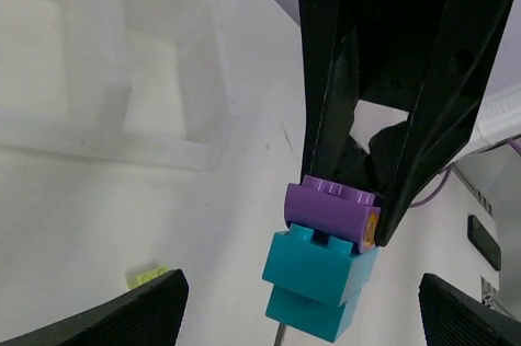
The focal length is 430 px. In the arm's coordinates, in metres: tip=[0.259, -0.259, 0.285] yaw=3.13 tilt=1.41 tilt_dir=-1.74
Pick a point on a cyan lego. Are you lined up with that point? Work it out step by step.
Cyan lego: pixel (323, 273)
Going straight down, the gripper lands at: (300, 280)
Error right in the picture: about 0.005 m
Error up in the picture: about 0.002 m
Picture right, in the arm's axes = (cos(yaw), sin(yaw)) = (cos(3.13), sin(3.13)) = (-1.000, 0.012)
Picture up, in the arm's axes = (-sin(yaw), cos(yaw)) = (-0.012, -1.000)
Move = error right * picture right + error up * picture up = 0.005 * (-1.000, 0.012) + 0.002 * (-0.012, -1.000) = (-0.005, -0.002) m
New position = tip + move = (0.259, -0.259) + (-0.005, -0.002) = (0.254, -0.261) m
Distance to move = sqrt((-0.005)^2 + (-0.002)^2) = 0.005 m
Lined up (within 0.02 m)? 0.005 < 0.02, so yes
